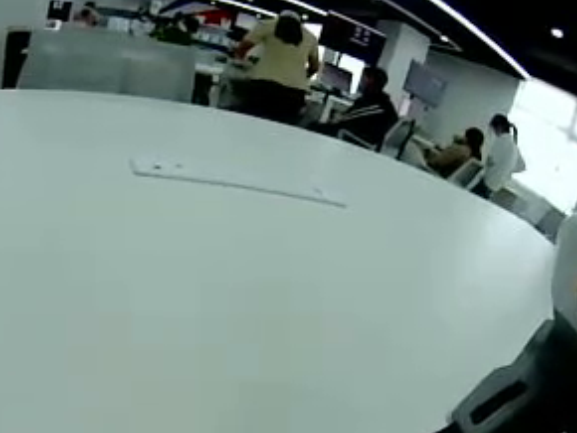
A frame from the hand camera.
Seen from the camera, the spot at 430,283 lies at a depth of 18.4 in.
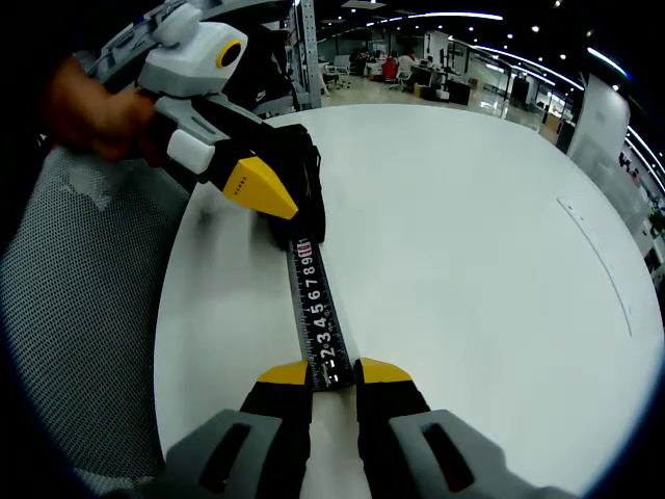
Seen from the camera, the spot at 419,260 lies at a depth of 6.7 in.
